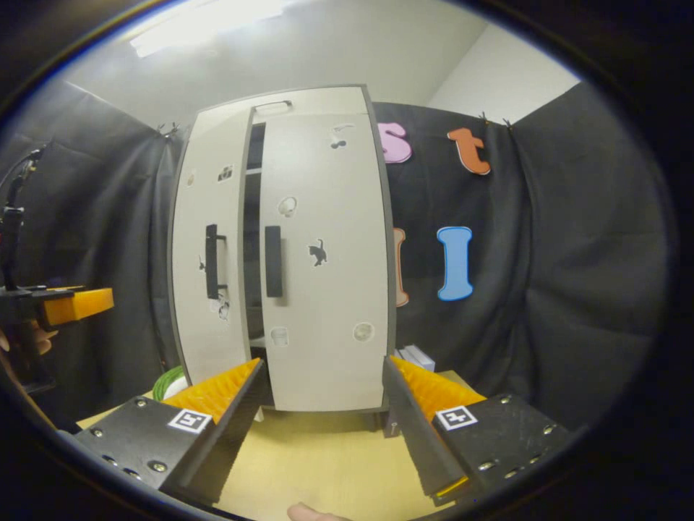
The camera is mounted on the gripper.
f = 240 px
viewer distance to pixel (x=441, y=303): 34.2 in
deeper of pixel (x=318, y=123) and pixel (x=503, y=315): pixel (x=503, y=315)
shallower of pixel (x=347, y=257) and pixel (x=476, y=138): pixel (x=347, y=257)
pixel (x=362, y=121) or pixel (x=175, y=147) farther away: pixel (x=175, y=147)
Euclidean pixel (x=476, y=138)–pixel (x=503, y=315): 37.7 in
